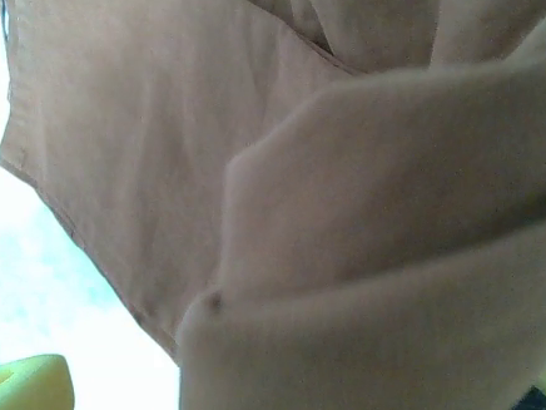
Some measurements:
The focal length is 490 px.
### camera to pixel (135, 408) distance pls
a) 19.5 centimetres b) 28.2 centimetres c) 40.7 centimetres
c

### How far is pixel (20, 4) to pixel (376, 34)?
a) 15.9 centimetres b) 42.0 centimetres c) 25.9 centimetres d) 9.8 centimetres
c

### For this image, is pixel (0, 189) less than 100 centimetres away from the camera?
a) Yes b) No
a

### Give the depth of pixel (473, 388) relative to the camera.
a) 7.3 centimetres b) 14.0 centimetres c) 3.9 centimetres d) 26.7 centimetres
a

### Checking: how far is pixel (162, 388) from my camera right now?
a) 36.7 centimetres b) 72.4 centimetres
a

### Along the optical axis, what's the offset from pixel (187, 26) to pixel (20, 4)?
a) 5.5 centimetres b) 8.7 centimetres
b

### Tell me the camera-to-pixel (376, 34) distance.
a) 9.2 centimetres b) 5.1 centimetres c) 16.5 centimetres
c

